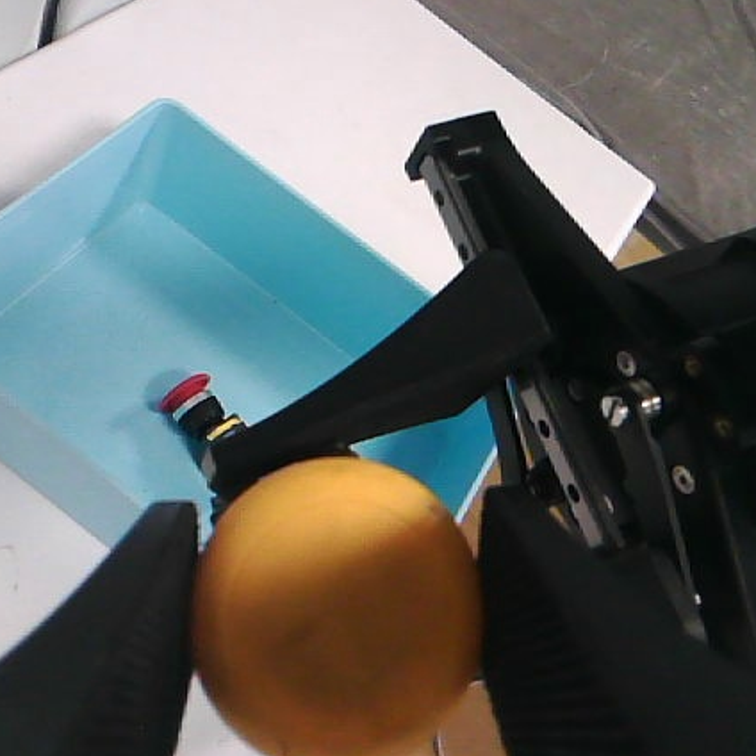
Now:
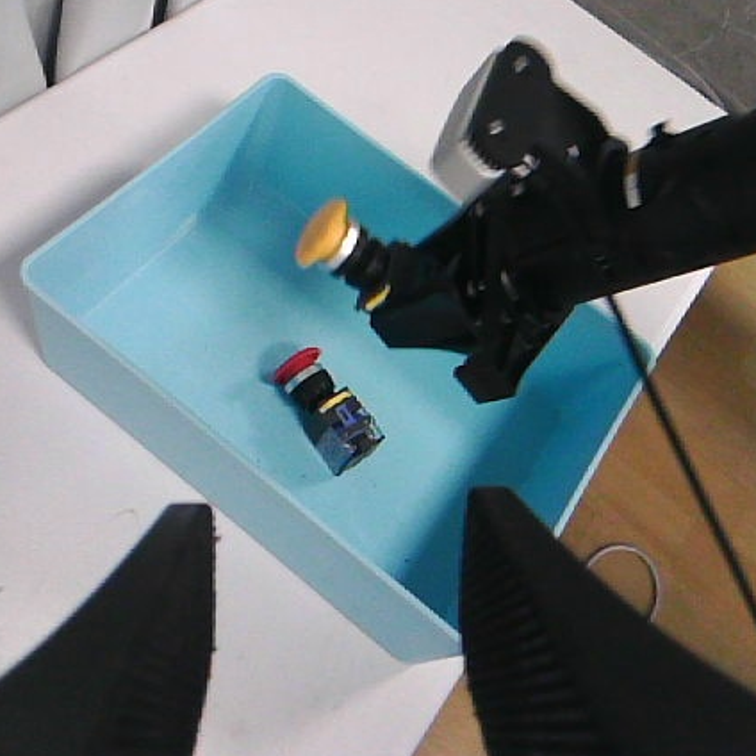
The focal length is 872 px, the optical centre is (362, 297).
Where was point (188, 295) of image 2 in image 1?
[72, 322]
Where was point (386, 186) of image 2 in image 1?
[276, 213]
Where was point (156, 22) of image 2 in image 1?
[42, 42]
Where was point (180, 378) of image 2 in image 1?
[63, 408]
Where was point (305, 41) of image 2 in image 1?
[198, 66]
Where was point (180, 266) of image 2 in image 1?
[65, 292]
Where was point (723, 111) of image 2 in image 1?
[601, 144]
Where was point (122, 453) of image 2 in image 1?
out of view
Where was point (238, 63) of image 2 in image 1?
[127, 86]
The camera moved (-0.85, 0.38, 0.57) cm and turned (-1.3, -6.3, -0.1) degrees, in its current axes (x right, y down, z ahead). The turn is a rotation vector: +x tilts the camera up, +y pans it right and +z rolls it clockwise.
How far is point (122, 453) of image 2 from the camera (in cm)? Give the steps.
In image 1: out of view, so can't triangulate
Depth ≈ 52.5 cm
